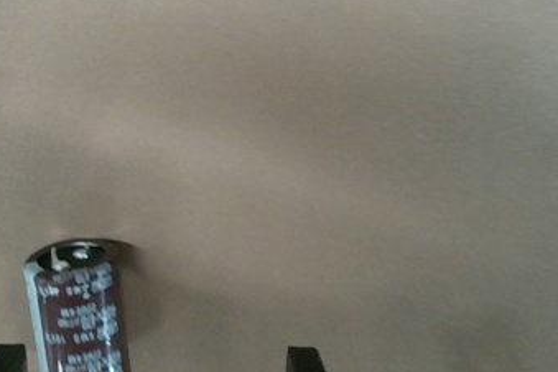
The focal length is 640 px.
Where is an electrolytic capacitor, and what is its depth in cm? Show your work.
Pixel: (74, 279)
Endpoints: (35, 330), (123, 316)
Apparent span = sqrt((123 - 35)^2 + (330 - 316)^2) = 89 px
Actual span ≈ 2.7 cm
Distance = focal length * actual span / apparent span = 640 * 2.7 / 89 = 19.4 cm
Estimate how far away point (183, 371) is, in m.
0.228
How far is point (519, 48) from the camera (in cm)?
18.8
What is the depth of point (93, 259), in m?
0.201
